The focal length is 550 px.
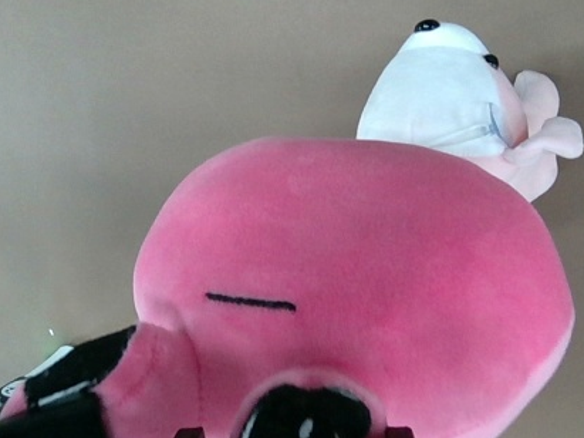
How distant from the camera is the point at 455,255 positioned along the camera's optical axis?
7.04 inches

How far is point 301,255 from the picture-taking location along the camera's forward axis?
18.2cm

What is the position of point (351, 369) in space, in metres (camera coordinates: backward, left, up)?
(-0.170, -0.019, -0.047)

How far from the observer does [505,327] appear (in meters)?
0.18

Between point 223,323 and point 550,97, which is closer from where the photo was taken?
point 223,323

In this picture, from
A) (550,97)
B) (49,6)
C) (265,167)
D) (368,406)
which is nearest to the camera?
(368,406)

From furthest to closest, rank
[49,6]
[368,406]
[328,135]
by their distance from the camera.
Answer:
[49,6] → [328,135] → [368,406]

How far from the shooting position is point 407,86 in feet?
1.03

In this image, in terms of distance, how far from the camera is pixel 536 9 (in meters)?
0.41

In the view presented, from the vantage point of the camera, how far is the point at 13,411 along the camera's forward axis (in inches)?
6.39

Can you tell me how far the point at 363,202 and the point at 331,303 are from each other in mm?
38

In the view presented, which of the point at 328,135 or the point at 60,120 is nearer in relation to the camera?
the point at 328,135

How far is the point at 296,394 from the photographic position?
154 millimetres

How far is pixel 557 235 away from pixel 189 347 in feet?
1.20

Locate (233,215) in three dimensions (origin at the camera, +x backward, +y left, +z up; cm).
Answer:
(-19.1, 2.0, 0.1)

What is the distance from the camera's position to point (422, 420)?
0.16 meters

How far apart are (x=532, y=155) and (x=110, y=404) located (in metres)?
0.25

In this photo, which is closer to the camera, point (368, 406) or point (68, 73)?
point (368, 406)

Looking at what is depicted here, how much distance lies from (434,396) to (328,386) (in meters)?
0.04

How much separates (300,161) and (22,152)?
2.586ft

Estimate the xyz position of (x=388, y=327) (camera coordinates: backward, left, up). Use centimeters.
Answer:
(-17.2, -3.1, -3.5)

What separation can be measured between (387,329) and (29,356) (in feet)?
3.55

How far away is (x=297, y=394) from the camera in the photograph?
6.06 inches
